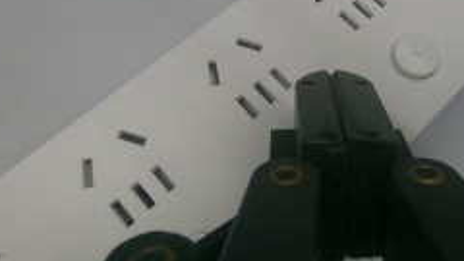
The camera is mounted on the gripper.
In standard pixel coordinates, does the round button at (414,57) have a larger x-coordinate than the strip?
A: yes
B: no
A
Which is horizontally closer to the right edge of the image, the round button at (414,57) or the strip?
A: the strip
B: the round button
B
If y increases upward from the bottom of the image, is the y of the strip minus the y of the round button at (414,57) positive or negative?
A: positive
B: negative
B
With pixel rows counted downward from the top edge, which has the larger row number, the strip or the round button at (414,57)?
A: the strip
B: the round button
A
